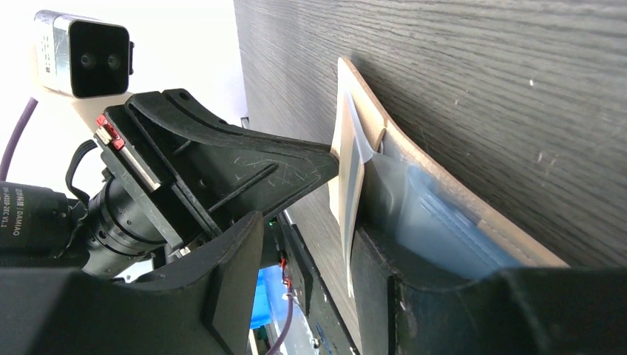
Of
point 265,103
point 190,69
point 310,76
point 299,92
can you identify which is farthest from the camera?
point 190,69

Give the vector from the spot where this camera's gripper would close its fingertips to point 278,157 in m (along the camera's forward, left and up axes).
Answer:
(0.025, 0.014, 0.031)

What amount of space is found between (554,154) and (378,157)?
0.207ft

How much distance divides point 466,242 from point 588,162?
1.39 inches

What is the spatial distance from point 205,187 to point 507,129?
6.10 inches

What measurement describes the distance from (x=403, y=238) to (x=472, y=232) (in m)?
0.032

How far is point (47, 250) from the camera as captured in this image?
0.190m

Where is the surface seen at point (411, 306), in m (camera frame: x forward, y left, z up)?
(0.057, -0.018, -0.022)

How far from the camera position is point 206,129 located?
0.600 ft

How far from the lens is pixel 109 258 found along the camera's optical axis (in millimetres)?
215

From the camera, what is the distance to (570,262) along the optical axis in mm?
70

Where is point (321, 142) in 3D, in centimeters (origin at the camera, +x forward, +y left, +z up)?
(21.3, -0.8, 2.6)

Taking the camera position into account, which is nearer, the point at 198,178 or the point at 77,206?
the point at 198,178

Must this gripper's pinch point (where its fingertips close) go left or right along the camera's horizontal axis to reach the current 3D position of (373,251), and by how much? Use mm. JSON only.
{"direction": "right", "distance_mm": 22}

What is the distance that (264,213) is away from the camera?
18.6cm

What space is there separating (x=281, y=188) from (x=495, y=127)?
11.9 cm

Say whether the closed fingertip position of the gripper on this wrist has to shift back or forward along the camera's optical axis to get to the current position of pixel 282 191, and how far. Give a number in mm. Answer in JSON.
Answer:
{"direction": "forward", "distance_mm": 32}

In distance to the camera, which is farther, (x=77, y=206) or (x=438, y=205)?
(x=77, y=206)

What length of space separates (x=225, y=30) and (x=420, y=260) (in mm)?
537

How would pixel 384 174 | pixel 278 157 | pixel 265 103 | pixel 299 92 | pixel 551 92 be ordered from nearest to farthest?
pixel 551 92, pixel 384 174, pixel 278 157, pixel 299 92, pixel 265 103

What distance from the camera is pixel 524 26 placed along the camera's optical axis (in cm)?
6.9

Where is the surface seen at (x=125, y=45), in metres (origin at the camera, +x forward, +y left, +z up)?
(0.201, 0.117, 0.086)

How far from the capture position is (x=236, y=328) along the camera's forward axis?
0.097m

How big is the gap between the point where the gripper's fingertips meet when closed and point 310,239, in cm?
15.5

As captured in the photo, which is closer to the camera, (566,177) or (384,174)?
(566,177)

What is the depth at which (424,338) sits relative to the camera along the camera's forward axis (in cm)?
5.7

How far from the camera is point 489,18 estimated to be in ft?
0.251
